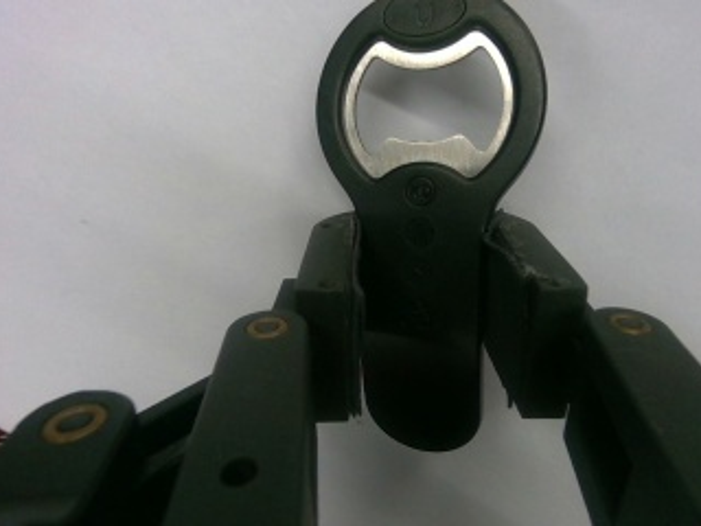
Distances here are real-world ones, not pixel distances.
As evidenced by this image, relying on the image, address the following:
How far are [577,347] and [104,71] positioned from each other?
0.425 feet

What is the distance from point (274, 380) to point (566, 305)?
46 millimetres

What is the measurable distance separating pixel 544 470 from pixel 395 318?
0.197 ft

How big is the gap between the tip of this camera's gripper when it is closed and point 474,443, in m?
0.042

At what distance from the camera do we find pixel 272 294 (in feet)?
0.406

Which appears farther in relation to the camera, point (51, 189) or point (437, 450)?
point (51, 189)

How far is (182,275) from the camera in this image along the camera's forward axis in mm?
129

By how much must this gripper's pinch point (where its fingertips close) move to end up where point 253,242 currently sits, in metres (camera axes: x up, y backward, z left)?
(0.012, -0.012, 0.042)

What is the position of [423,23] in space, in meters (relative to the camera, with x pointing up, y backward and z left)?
(0.044, -0.086, -0.014)

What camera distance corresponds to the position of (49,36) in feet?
0.423

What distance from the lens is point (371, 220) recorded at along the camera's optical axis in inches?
3.53

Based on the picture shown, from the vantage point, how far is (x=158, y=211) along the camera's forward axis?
128 mm

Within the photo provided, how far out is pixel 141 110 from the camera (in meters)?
0.126

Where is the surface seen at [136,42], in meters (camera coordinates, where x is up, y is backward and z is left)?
(0.056, -0.124, 0.054)

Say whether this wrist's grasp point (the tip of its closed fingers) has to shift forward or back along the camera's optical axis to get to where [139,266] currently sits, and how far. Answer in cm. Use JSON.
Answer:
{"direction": "forward", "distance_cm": 2.0}

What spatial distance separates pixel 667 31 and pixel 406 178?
7.0 cm

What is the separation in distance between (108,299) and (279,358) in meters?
0.087

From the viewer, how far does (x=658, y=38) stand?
0.327 feet

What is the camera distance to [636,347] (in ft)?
0.216

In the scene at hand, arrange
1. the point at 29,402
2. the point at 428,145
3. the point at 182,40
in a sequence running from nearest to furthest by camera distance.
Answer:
the point at 428,145 → the point at 182,40 → the point at 29,402

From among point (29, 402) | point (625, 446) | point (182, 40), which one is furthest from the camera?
point (29, 402)

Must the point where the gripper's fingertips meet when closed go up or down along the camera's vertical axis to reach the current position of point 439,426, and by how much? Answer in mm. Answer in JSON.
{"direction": "down", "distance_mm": 26}

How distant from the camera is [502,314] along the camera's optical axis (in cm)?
8.4

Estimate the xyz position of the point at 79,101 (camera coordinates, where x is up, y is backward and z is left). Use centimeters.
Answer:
(4.2, -12.9, 7.1)

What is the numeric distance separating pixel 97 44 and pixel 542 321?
12.7 cm

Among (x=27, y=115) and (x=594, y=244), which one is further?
(x=27, y=115)

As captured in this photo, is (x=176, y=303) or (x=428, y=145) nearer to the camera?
(x=428, y=145)
